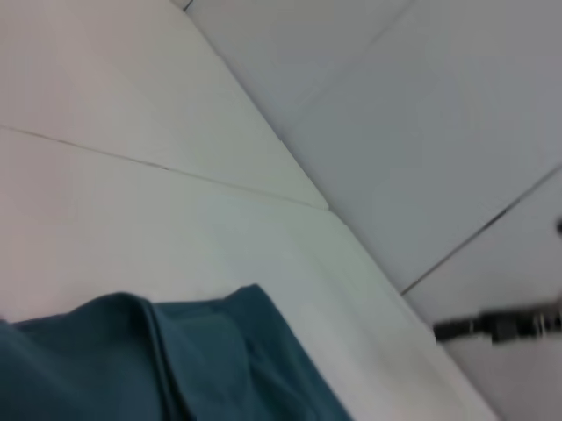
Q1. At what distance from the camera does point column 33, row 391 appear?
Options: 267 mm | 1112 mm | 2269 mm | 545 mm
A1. 267 mm

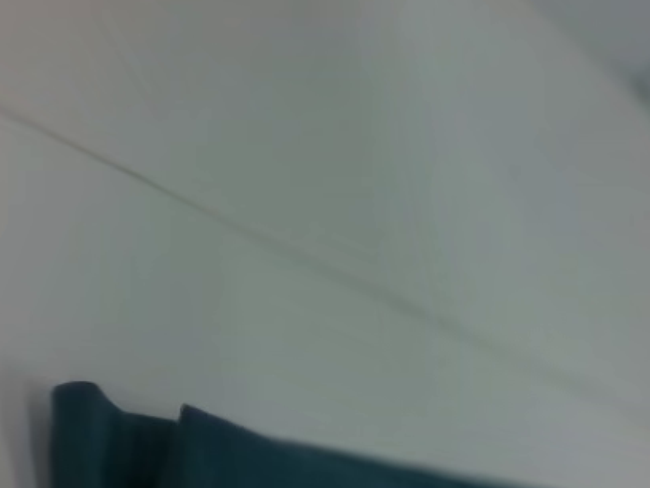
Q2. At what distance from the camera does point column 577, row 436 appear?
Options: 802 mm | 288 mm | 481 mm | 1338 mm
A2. 481 mm

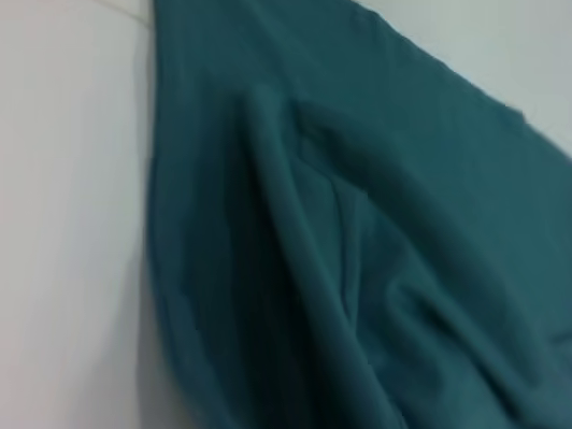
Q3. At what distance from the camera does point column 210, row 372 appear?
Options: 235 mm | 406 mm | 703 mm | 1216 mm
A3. 235 mm

